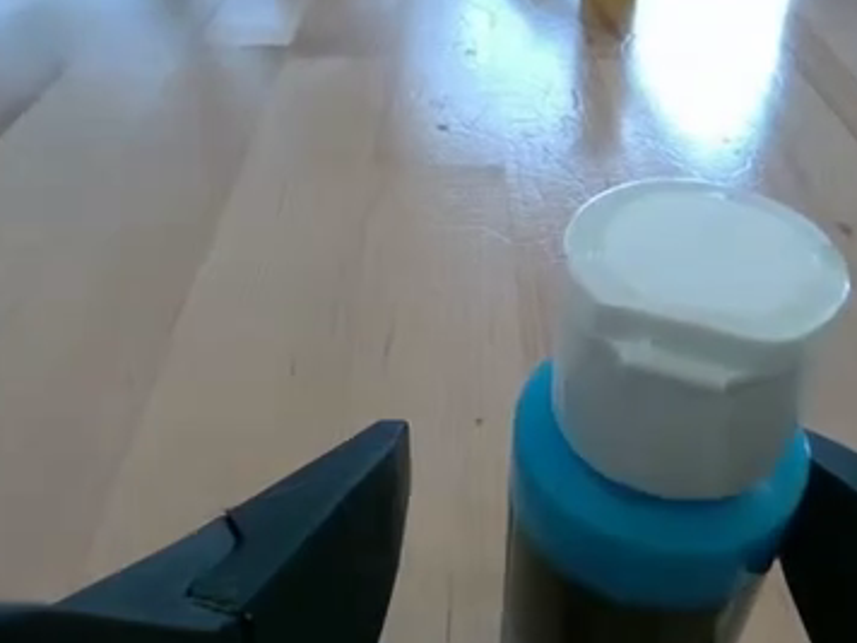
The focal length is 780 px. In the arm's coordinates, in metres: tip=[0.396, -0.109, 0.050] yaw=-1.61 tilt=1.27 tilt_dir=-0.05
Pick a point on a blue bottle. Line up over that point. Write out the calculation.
Blue bottle: at (658, 453)
Where the gripper would land: (585, 456)
Error right in the image ≈ 0.003 m
Error up in the image ≈ -0.025 m
Image right, in the arm's axes = (cos(yaw), sin(yaw)) = (cos(-1.61), sin(-1.61)) = (-0.039, -0.999)
Image up, in the arm's axes = (-sin(yaw), cos(yaw)) = (0.999, -0.039)
Move = error right × image right + error up × image up = 0.003 × (-0.039, -0.999) + (-0.025) × (0.999, -0.039) = (-0.025, -0.002) m
New position = tip + move = (0.396, -0.109) + (-0.025, -0.002) = (0.371, -0.111) m
Distance to move = √((-0.025)² + (-0.002)²) = 0.025 m
Lined up before moving (within 0.02 m)? 0.025 ≥ 0.02, so no
